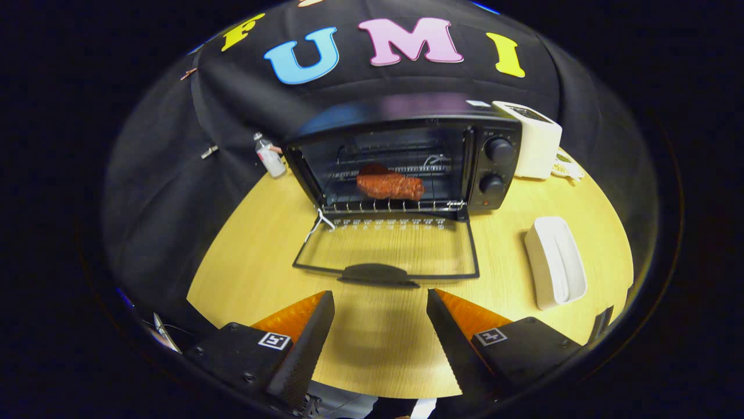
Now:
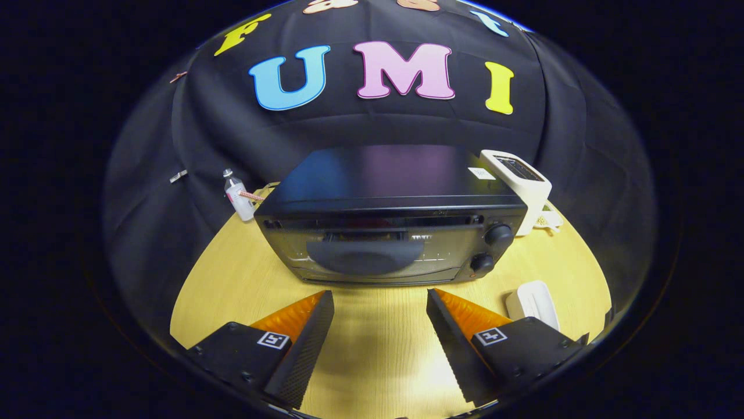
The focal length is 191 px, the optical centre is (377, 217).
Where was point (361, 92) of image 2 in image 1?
[374, 60]
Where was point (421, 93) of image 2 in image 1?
[431, 58]
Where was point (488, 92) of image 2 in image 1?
[496, 57]
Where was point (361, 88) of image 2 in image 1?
[373, 58]
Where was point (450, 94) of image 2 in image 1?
[458, 58]
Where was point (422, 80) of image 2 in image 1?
[429, 47]
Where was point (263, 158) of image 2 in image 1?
[290, 125]
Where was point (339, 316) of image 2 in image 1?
[352, 249]
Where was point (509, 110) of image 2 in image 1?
[521, 74]
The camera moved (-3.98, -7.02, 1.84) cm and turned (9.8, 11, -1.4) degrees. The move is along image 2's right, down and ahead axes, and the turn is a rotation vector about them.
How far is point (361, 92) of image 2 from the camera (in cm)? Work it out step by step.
In image 1: (374, 60)
Lens distortion: too large to triangulate
Depth ≈ 55.7 cm
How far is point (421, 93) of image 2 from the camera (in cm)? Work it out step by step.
In image 1: (431, 58)
Lens distortion: too large to triangulate
Depth ≈ 56.0 cm
